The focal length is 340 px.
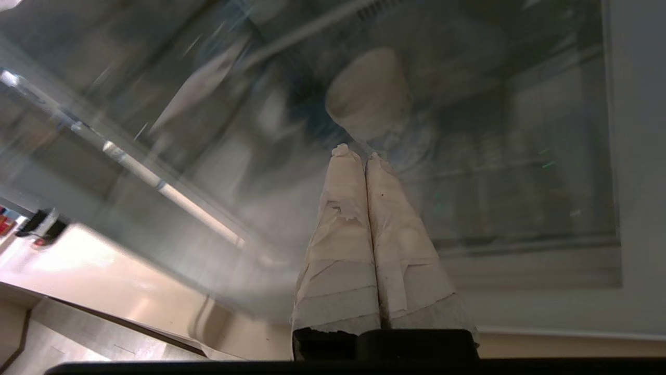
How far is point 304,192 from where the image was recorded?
1.284ft

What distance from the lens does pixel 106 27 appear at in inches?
10.41

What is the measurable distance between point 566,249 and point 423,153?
135mm

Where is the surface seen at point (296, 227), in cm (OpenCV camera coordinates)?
(-4.1, 4.2, 36.1)

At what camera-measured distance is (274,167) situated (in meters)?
0.39

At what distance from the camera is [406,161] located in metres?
0.32

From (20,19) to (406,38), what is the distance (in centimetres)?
31.9

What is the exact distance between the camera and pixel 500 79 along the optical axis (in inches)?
12.34

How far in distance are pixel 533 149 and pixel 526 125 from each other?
0.95 inches

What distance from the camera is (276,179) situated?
390mm

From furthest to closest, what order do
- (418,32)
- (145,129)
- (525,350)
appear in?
(418,32) > (145,129) > (525,350)

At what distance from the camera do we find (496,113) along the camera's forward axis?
11.77 inches

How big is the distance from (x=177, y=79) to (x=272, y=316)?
0.850 feet

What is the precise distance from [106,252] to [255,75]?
64.6 cm

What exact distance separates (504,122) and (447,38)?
4.64 inches

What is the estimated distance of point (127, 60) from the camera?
276 millimetres

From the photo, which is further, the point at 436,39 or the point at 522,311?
the point at 436,39

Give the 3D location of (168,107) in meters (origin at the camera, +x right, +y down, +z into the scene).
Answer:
(-0.149, -0.073, 0.301)

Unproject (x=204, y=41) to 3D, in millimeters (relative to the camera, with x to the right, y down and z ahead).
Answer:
(-128, -144, 329)

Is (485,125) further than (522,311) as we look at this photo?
Yes

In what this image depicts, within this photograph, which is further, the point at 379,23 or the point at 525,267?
the point at 379,23

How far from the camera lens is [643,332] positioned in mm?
199

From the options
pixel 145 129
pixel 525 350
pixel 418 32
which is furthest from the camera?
pixel 418 32
